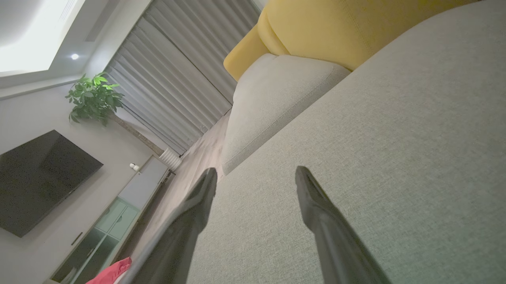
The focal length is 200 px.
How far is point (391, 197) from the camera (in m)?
0.176
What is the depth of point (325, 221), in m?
0.075
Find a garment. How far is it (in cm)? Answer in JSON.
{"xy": [113, 272], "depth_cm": 45.6}
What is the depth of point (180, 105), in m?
3.837
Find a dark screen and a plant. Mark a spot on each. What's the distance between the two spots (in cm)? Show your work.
Dark screen: pixel (37, 179), depth ~ 199.4 cm
Plant: pixel (93, 97), depth ~ 292.6 cm
Offset across the image ~ 117.7 cm
Depth offset = 292.6 - 199.4 = 93.2 cm
Total distance = sqrt(offset across the image**2 + depth offset**2) = sqrt(117.7**2 + 93.2**2) = 150.1 cm
